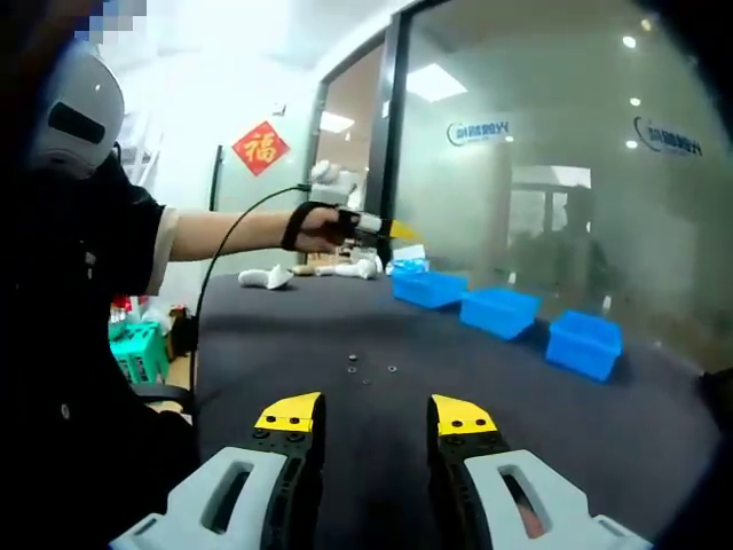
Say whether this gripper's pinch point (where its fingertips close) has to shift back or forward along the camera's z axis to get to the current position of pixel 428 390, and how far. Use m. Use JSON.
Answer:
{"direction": "forward", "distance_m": 0.092}

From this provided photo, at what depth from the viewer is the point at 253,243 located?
0.33 m

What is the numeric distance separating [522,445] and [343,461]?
13.9 centimetres

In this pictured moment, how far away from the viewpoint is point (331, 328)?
35.6 centimetres

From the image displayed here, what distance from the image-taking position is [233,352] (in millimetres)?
242

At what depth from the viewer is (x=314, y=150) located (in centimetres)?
165.9

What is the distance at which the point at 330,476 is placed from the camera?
114 mm

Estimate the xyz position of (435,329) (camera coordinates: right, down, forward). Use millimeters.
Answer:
(96, 76, 386)

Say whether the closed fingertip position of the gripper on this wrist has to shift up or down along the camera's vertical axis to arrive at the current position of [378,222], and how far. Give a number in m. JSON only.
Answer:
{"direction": "up", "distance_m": 0.147}

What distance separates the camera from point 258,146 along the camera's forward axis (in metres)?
1.42

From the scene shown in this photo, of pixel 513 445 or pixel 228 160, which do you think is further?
pixel 228 160

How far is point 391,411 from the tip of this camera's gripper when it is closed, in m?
0.08

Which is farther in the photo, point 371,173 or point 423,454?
point 371,173

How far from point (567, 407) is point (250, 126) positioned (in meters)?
2.08

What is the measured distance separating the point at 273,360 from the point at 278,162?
174.3 centimetres

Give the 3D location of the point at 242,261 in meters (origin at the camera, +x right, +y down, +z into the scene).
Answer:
(-0.992, -0.155, 1.581)

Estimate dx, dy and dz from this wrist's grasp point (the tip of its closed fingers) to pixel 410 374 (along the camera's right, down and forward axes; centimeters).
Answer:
(2.5, 4.3, 12.1)

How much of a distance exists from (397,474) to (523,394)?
0.546 feet

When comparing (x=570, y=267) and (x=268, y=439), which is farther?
(x=570, y=267)

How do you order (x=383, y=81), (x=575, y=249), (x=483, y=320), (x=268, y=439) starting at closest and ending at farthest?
(x=268, y=439) → (x=483, y=320) → (x=575, y=249) → (x=383, y=81)

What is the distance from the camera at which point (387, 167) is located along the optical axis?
94.9 centimetres

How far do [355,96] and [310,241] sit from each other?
1506 mm

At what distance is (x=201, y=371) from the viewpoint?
19.0 centimetres

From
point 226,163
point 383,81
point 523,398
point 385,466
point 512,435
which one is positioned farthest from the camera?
point 226,163

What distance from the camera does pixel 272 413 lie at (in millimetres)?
80

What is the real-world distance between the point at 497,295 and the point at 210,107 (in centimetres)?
209.6

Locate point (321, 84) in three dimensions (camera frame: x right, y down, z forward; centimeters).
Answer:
(-47.7, -168.9, 150.6)
